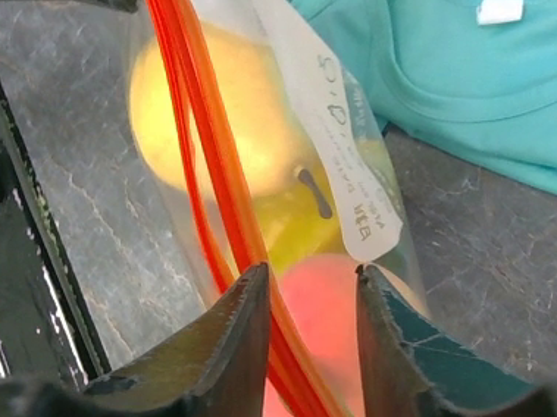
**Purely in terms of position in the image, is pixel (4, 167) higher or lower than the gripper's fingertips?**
Higher.

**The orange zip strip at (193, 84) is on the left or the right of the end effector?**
Left.

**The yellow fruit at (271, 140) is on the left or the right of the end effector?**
Left.

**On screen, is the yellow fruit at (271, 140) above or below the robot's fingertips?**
Above.

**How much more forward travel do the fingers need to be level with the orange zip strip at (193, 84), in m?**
0.042 m.

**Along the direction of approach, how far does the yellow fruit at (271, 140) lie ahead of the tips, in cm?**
7.0 cm.

